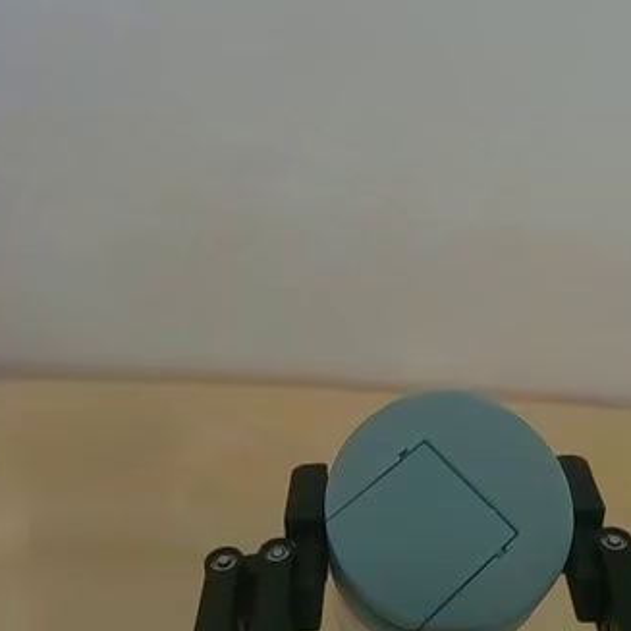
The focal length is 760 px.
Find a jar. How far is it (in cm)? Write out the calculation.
Pixel: (446, 506)
Edge pixels: (325, 516), (572, 516)
Apparent size = 572 - 325 = 247 px
Actual size ≈ 4.9 cm
Distance = focal length × actual size / apparent size = 760 × 4.9 / 247 = 15.1 cm
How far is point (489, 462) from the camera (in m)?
0.153
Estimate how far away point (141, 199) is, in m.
0.264
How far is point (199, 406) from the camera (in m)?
0.313
